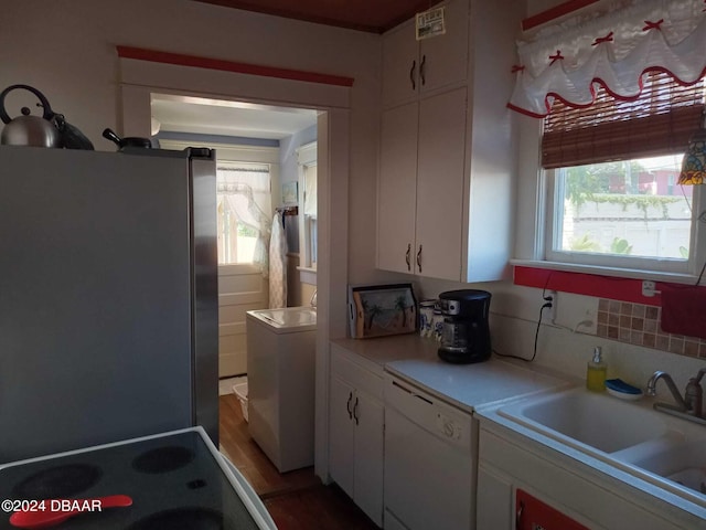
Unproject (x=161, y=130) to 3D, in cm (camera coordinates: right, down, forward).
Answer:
(-168, -117, 441)

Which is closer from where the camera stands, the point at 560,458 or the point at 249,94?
the point at 560,458

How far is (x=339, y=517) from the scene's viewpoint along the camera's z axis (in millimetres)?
2492

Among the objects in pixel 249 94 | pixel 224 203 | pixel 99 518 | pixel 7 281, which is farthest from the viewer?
pixel 224 203

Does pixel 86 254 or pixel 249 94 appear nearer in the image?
pixel 86 254

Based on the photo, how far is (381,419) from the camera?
2.20 m

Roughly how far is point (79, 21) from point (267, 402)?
215 cm

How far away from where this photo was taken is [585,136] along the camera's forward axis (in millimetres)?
1923

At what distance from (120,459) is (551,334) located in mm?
1631

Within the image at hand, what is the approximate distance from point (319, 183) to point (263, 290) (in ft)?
7.99

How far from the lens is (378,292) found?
2.71 metres

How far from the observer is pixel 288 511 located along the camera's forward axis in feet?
8.35

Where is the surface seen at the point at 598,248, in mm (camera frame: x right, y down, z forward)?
(954, -62, 1959)

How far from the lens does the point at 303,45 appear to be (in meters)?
2.46

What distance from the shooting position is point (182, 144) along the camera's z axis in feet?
14.8

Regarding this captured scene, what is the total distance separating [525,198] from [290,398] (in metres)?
1.68

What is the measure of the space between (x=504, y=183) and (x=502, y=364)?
77cm

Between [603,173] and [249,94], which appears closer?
[603,173]

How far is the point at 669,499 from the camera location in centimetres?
112

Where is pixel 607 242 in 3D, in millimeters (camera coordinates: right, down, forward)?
(972, -86, 1926)

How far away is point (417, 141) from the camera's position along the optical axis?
2.38 meters

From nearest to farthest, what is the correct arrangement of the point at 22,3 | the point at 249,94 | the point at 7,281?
1. the point at 7,281
2. the point at 22,3
3. the point at 249,94

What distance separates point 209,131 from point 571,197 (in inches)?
136
